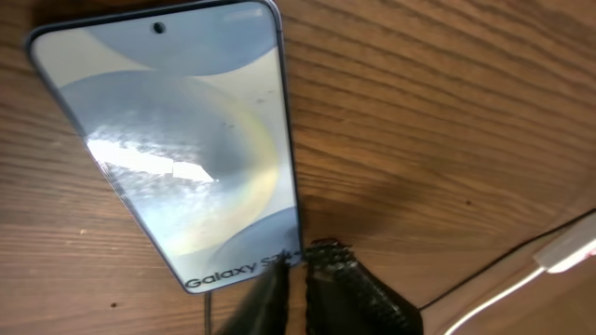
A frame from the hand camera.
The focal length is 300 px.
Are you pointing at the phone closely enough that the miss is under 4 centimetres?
no
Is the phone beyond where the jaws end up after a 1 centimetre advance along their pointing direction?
yes
